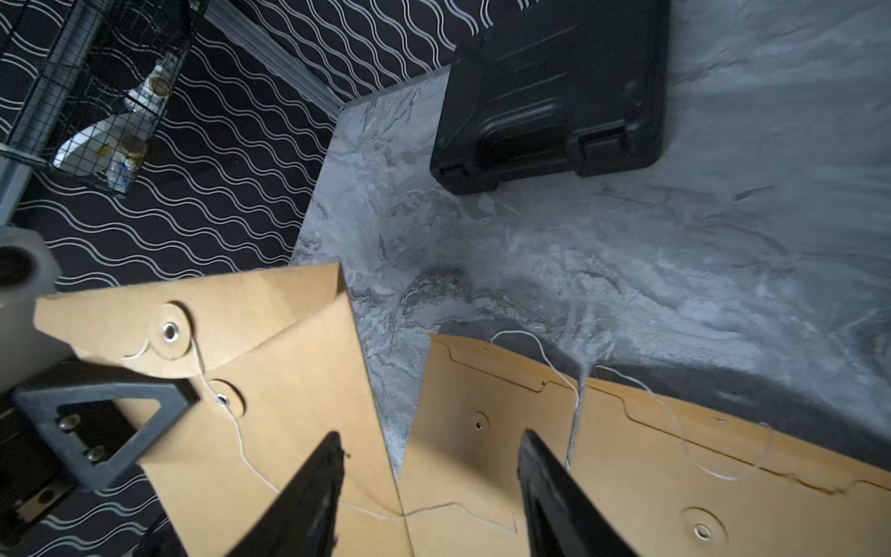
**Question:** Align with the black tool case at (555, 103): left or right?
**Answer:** right

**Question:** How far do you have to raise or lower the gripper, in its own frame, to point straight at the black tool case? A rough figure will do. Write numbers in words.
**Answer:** nine centimetres up

